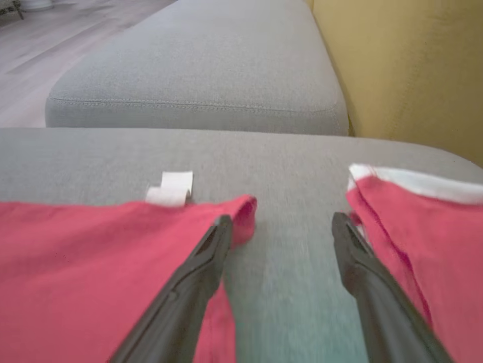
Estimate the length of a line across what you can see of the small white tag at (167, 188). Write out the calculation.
Actual span ≈ 3.4 cm
Opposite edges: (148, 188), (191, 188)
Span in the image = 191 - 148 = 43 px
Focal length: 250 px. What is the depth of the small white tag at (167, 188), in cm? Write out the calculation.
Distance = focal length * actual span / span in the image = 250 * 3.4 / 43 = 19.8 cm
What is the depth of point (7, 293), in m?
0.13
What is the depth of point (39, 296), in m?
0.13
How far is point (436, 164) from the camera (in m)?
0.28
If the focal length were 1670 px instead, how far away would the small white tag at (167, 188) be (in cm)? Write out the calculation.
Distance = focal length * actual span / span in the image = 1670 * 3.4 / 43 = 132.0 cm
